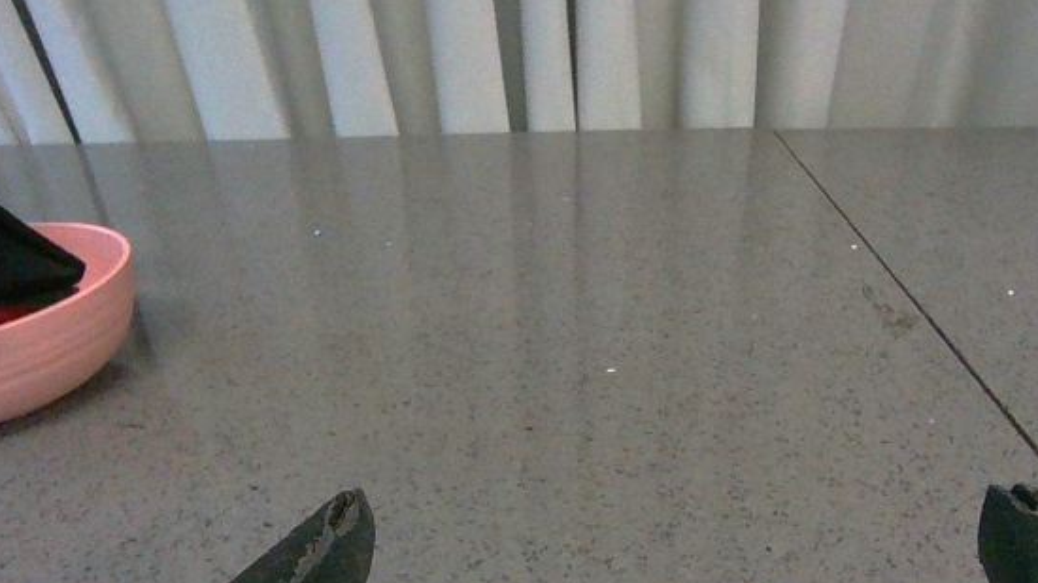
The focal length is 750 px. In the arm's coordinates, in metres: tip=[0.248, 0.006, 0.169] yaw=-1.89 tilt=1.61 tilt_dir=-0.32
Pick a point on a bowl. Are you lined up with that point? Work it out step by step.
Bowl: pixel (50, 351)
Where the gripper would land, going straight down: below the picture
Gap right in the picture ≈ -0.229 m
Gap up in the picture ≈ 0.181 m
Picture right, in the arm's axes = (cos(yaw), sin(yaw)) = (cos(-1.89), sin(-1.89)) = (-0.314, -0.949)
Picture up, in the arm's axes = (-sin(yaw), cos(yaw)) = (0.949, -0.314)
Move = gap right · picture right + gap up · picture up = -0.229 · (-0.314, -0.949) + 0.181 · (0.949, -0.314) = (0.244, 0.160) m
Goal = tip + move = (0.248, 0.006) + (0.244, 0.160) = (0.492, 0.166) m
Length of the move = √(0.244² + 0.160²) = 0.292 m
Lined up (within 0.02 m)? 0.292 ≥ 0.02, so no
